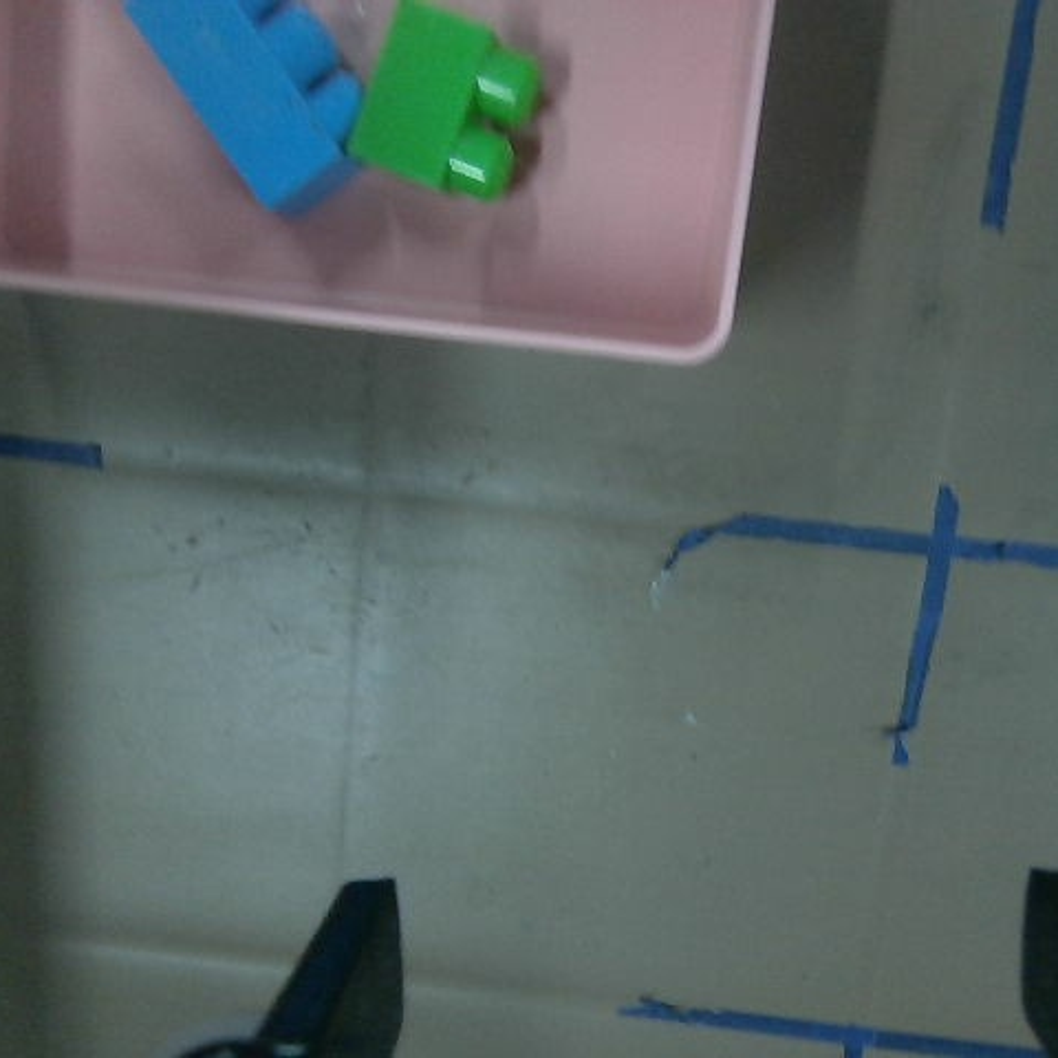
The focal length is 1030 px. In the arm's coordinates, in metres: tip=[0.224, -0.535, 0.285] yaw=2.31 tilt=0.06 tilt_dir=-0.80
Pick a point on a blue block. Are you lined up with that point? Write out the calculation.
Blue block: at (256, 65)
Spot straight below the gripper: (696, 584)
Gap right in the image ≈ -0.165 m
Gap up in the image ≈ 0.210 m
Image right, in the arm's axes = (cos(yaw), sin(yaw)) = (cos(2.31), sin(2.31)) = (-0.674, 0.739)
Image up, in the arm's axes = (-sin(yaw), cos(yaw)) = (-0.739, -0.674)
Move = gap right * image right + gap up * image up = -0.165 * (-0.674, 0.739) + 0.210 * (-0.739, -0.674) = (-0.044, -0.263) m
New position = tip + move = (0.224, -0.535) + (-0.044, -0.263) = (0.180, -0.798) m
Length of the move = sqrt((-0.044)^2 + (-0.263)^2) = 0.267 m
Lined up (within 0.02 m)? 0.267 >= 0.02, so no
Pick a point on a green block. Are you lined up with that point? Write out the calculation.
Green block: at (446, 93)
Spot straight below the gripper: (696, 584)
Gap right in the image ≈ -0.093 m
Gap up in the image ≈ 0.197 m
Image right, in the arm's axes = (cos(yaw), sin(yaw)) = (cos(2.31), sin(2.31)) = (-0.674, 0.739)
Image up, in the arm's axes = (-sin(yaw), cos(yaw)) = (-0.739, -0.674)
Move = gap right * image right + gap up * image up = -0.093 * (-0.674, 0.739) + 0.197 * (-0.739, -0.674) = (-0.083, -0.202) m
New position = tip + move = (0.224, -0.535) + (-0.083, -0.202) = (0.141, -0.737) m
Length of the move = sqrt((-0.083)^2 + (-0.202)^2) = 0.218 m
Lined up (within 0.02 m)? 0.218 >= 0.02, so no
